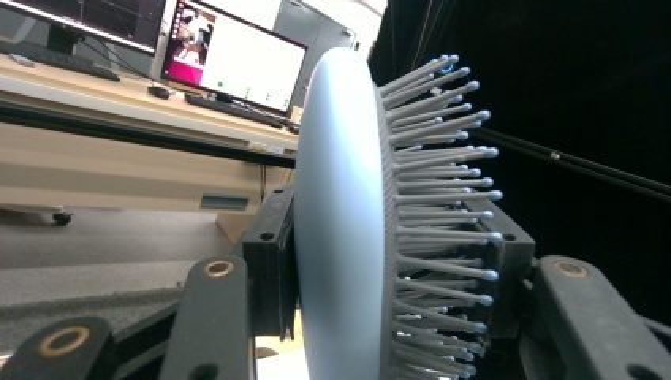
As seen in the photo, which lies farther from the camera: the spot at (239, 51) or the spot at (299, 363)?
The spot at (239, 51)
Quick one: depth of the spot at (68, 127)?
81.0 centimetres
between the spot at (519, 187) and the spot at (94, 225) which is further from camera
The spot at (94, 225)
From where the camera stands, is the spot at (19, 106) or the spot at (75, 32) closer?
The spot at (19, 106)
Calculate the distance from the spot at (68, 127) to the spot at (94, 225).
103.7 centimetres
